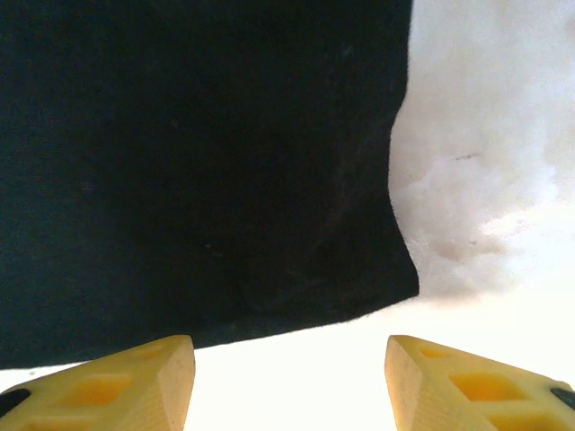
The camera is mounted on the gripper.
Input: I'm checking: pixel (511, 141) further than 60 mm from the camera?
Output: Yes
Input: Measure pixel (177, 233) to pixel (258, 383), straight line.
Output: 57 mm
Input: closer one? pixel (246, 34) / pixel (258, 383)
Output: Pixel (246, 34)
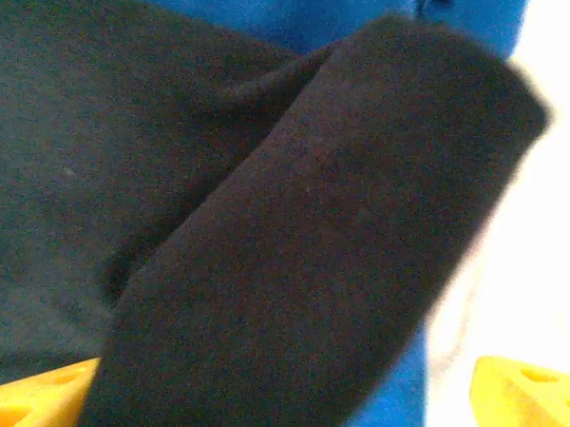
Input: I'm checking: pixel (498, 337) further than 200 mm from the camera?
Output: No
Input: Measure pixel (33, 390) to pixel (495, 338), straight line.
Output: 154 mm
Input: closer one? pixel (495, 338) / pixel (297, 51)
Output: Pixel (297, 51)
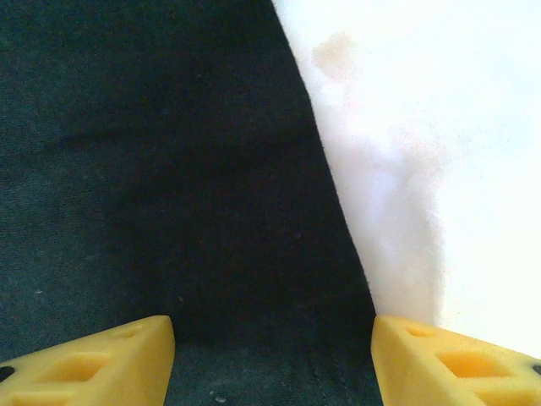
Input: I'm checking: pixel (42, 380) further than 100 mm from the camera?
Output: No
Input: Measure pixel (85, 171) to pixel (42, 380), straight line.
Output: 51 mm
